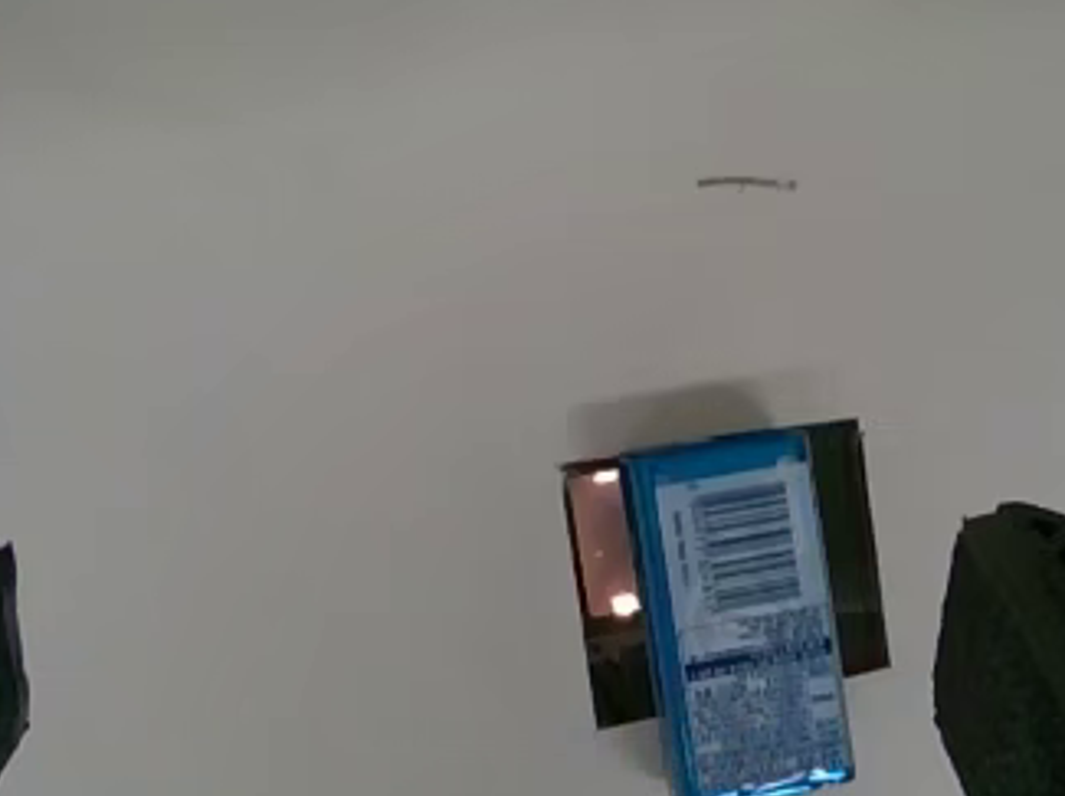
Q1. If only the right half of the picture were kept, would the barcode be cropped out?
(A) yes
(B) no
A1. (B)

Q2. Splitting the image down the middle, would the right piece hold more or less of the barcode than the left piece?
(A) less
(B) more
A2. (B)

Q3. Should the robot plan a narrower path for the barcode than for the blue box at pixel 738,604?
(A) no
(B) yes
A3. (B)

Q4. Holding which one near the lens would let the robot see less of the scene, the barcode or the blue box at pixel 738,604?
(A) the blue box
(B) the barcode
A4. (A)

